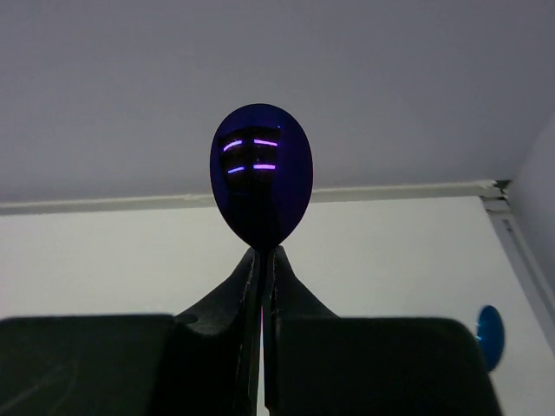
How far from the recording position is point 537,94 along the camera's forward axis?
18.01 inches

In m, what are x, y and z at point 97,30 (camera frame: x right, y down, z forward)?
(-0.219, -0.217, 0.408)

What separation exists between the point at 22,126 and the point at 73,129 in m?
0.080

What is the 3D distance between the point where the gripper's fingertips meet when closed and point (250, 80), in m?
0.365

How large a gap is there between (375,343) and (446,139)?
56.1cm

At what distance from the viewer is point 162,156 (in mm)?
566

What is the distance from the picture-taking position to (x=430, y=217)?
21.18 inches

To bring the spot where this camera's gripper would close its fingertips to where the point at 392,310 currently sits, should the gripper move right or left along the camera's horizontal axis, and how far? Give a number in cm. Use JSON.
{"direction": "right", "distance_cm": 15.3}

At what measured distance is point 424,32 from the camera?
1.317 feet

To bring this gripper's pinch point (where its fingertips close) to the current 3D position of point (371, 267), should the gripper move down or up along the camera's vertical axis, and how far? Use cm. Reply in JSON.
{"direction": "down", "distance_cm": 6.2}

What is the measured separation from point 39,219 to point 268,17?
529 millimetres

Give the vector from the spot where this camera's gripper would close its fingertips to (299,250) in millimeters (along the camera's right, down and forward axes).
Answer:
(36, 42, 370)

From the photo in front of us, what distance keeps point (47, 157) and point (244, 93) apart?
0.368 m

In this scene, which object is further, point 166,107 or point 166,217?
point 166,217

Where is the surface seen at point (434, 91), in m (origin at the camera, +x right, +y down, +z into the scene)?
(0.210, -0.161, 0.459)

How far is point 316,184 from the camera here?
0.602 m

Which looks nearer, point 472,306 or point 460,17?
point 460,17

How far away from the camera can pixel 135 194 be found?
64.1 centimetres

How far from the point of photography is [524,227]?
530 mm

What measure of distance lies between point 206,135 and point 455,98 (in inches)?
14.25

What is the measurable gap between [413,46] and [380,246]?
0.893 feet

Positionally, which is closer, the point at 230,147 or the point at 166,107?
the point at 230,147

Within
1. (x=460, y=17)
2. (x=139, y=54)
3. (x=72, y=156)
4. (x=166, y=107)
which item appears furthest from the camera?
(x=72, y=156)

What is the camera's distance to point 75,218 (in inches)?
23.75

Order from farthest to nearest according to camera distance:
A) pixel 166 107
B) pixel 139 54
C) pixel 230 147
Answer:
pixel 166 107 → pixel 139 54 → pixel 230 147

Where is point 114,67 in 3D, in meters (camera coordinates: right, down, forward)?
(-0.216, -0.188, 0.445)

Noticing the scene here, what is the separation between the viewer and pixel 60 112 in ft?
1.651
